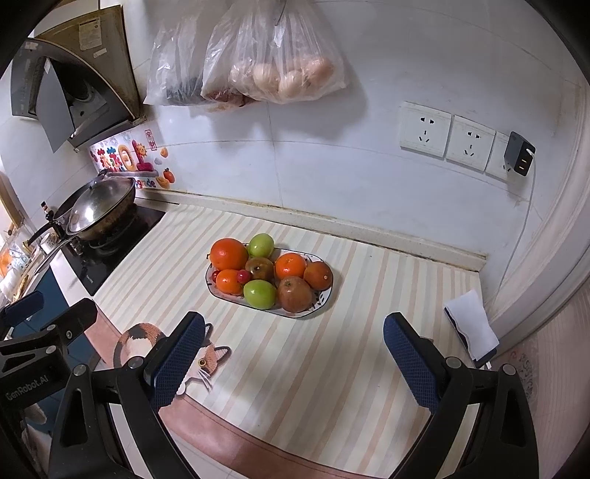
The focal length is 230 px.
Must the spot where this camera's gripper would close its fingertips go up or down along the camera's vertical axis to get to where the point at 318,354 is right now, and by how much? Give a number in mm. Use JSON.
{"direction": "down", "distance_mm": 146}

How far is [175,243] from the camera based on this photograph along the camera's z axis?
0.604 m

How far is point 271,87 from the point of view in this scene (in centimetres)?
28.7

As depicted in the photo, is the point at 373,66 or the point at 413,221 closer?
the point at 373,66

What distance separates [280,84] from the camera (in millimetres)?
279

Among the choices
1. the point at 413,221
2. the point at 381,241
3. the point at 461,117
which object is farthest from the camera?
the point at 381,241

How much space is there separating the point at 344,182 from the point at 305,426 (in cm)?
47.0

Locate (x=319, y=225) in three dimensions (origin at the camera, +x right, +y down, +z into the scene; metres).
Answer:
(0.065, -0.062, 0.570)

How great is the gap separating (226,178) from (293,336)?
0.450m

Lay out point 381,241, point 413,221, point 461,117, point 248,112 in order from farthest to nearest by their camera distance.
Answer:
point 381,241 > point 413,221 > point 248,112 > point 461,117

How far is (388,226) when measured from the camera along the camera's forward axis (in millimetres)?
497

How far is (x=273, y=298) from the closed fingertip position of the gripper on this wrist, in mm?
279

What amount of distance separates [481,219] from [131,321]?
83.3 cm

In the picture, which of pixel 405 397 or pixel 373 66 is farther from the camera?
pixel 405 397

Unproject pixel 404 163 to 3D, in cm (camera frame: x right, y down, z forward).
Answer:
(21.2, -16.5, 37.5)

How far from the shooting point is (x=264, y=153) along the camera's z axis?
0.490 metres

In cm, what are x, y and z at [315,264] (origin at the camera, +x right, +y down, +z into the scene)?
(4.1, 2.6, 42.9)

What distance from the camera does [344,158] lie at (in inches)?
16.66

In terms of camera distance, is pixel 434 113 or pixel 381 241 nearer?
pixel 434 113

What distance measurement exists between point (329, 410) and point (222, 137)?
0.617 m

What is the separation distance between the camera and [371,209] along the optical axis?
1.592 feet

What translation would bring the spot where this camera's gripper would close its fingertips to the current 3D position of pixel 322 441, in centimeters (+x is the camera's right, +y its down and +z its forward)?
(4.4, 26.1, 13.1)

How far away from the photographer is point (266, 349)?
0.384 m

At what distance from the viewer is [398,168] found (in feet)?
1.272

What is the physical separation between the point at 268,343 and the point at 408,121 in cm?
47.0

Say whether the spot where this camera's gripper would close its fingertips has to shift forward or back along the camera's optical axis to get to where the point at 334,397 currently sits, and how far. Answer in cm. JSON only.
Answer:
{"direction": "forward", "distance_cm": 18.3}

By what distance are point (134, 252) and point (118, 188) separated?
0.756 feet
